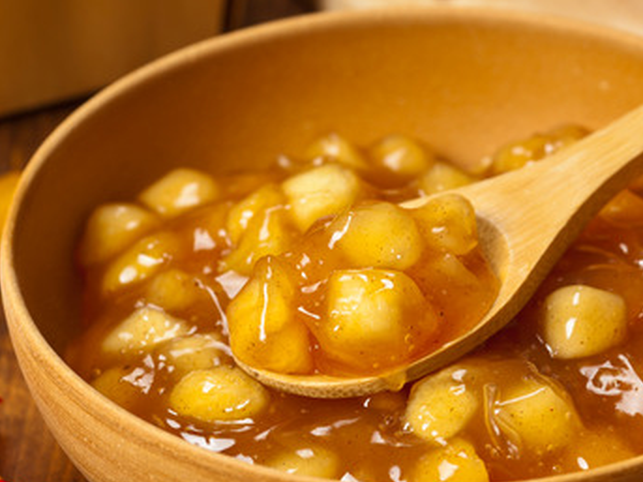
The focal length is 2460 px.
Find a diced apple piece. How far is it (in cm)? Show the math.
Pixel: (375, 319)
Opposite edges: (323, 319), (437, 317)
Apparent span = √((437 - 323)² + (319 - 317)²) = 114 px
Real span ≈ 1.9 cm
Depth = focal length × real span / apparent span = 2460 × 1.9 / 114 = 41.0 cm
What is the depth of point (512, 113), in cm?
51.2
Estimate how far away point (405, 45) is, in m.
0.503
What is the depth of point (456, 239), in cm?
43.5
